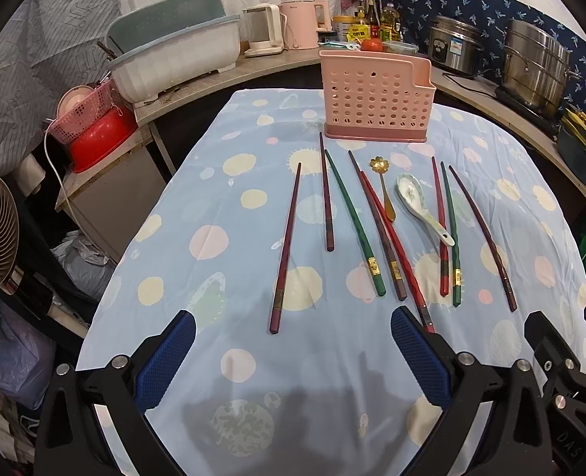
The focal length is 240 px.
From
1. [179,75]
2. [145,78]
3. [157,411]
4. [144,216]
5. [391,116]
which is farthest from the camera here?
[144,216]

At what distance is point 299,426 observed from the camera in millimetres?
144

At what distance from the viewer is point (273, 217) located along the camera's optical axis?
0.920 ft

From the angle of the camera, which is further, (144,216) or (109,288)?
(144,216)

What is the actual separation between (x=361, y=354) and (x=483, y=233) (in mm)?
220

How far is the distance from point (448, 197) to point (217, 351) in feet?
1.080

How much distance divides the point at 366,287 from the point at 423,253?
3.10 inches

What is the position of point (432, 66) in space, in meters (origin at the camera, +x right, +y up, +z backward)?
(0.602, 0.737, -0.699)

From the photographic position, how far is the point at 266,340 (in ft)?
0.631

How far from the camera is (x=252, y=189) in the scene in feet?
1.025

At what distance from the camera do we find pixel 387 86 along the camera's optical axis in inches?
11.37

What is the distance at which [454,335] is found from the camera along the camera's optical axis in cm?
17.3

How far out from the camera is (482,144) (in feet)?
1.136

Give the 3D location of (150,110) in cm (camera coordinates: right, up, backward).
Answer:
(-36.4, 32.8, -47.0)

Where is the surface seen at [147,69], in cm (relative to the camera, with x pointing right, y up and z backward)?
(-38.4, 45.0, -42.9)

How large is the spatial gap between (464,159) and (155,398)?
473mm

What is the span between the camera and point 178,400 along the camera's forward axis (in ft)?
0.510

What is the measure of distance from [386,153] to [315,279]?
0.240 metres

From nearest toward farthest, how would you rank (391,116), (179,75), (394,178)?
1. (394,178)
2. (391,116)
3. (179,75)

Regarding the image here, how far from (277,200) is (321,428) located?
0.253 m

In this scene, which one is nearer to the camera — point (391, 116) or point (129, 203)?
point (391, 116)

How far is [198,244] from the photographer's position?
10.27 inches

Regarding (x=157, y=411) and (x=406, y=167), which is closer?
(x=157, y=411)
